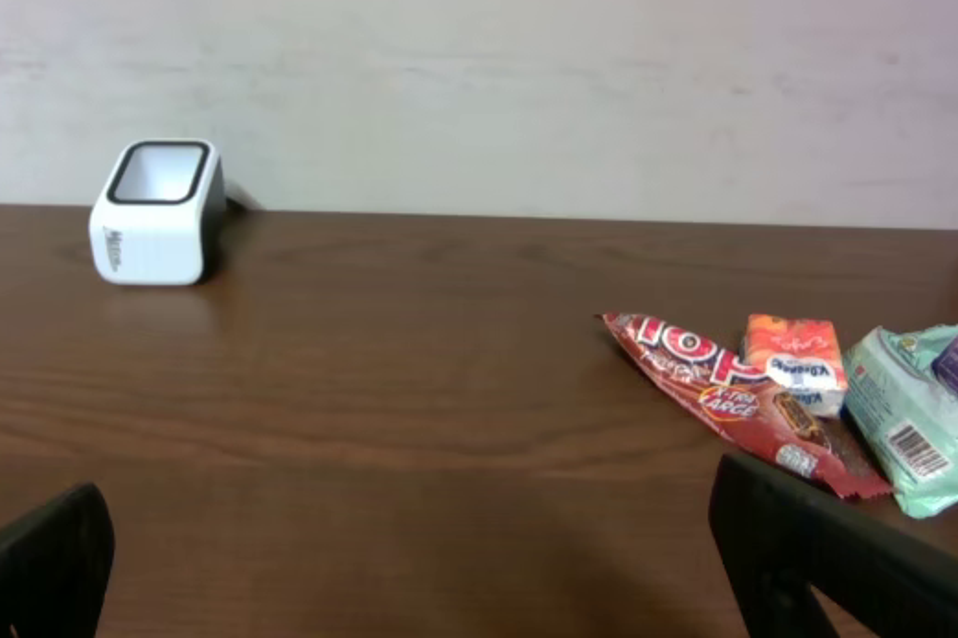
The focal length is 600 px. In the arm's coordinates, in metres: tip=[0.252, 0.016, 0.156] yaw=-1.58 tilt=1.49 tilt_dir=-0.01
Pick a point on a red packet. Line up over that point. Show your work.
Red packet: pixel (714, 385)
Going straight down, the gripper lands: below the image
Error right in the image ≈ 0.189 m
Error up in the image ≈ 0.221 m
Image right, in the arm's axes = (cos(yaw), sin(yaw)) = (cos(-1.58), sin(-1.58)) = (-0.009, -1.000)
Image up, in the arm's axes = (-sin(yaw), cos(yaw)) = (1.000, -0.009)
Move = error right × image right + error up × image up = 0.189 × (-0.009, -1.000) + 0.221 × (1.000, -0.009) = (0.219, -0.191) m
New position = tip + move = (0.252, 0.016) + (0.219, -0.191) = (0.471, -0.175) m
Distance to move = √(0.219² + (-0.191)²) = 0.291 m
Lined up already (within 0.02 m)? 0.291 ≥ 0.02, so no
